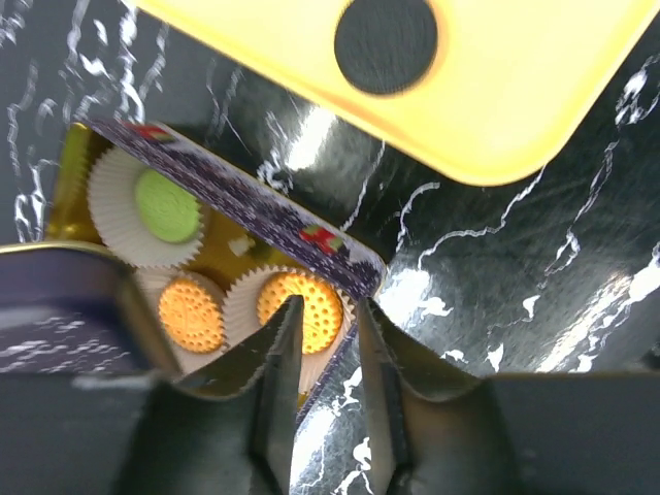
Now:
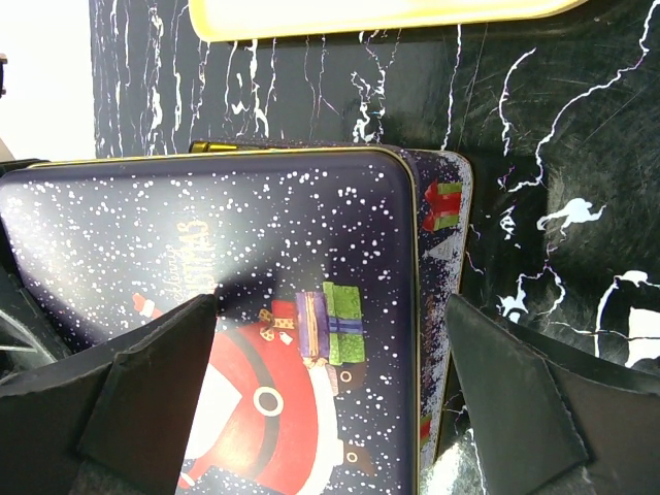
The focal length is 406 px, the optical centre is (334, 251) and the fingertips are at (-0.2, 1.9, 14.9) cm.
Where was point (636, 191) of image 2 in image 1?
[472, 306]
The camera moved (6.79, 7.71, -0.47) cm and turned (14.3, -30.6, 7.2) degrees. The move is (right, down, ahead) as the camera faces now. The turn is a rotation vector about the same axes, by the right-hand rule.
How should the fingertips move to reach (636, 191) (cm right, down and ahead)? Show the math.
Same point in image 1: (472, 306)
Lens distortion: small
Corrected for the turn = (472, 306) rotated by (-14.3, 30.6, -7.2) degrees = (860, 425)
Disparity in y = 425 - 191 = 234 px
Pixels from centre = 425 - 251 = 174 px
Depth = (focal length * move down - pixels from centre * move ahead) / disparity = (406 * 7.71 - 174 * (-0.47)) / 234 = (3130.26 - (-81.78)) / 234 = 3212.04 / 234 = 13.7 cm
Right of the camera: about 10.4 cm
Down from the camera: about -2.1 cm
From the fingertips = (right, down, depth) - fingertips = (10.4, -2.1, 13.7) - (-0.2, 1.9, 14.9) = (10.6, -4.0, -1.2) cm
Between the fingers? no
